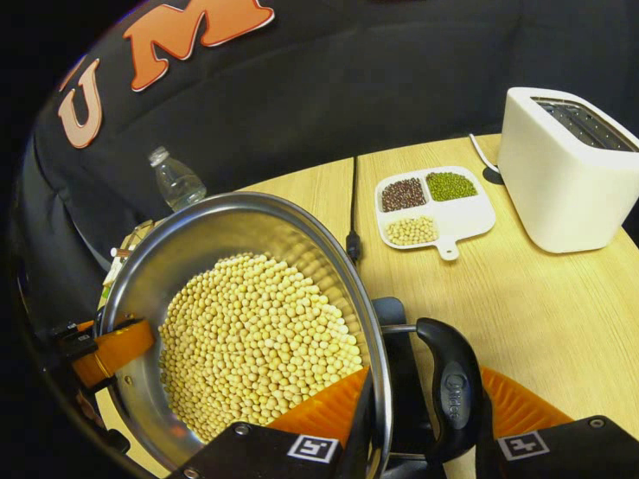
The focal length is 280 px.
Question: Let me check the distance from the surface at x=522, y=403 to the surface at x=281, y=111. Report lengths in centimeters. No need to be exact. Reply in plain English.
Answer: The straight-line distance between the surface at x=522, y=403 and the surface at x=281, y=111 is 61 centimeters.

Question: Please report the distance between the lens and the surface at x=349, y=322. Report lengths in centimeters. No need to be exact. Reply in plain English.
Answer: The estimated depth of the surface at x=349, y=322 from the camera is 17 centimeters.

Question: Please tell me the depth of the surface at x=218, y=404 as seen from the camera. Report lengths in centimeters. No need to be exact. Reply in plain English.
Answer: The depth of the surface at x=218, y=404 is 16 centimeters.

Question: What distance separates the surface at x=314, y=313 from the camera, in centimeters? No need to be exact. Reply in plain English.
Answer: The surface at x=314, y=313 lies at roughly 18 centimeters from the camera.

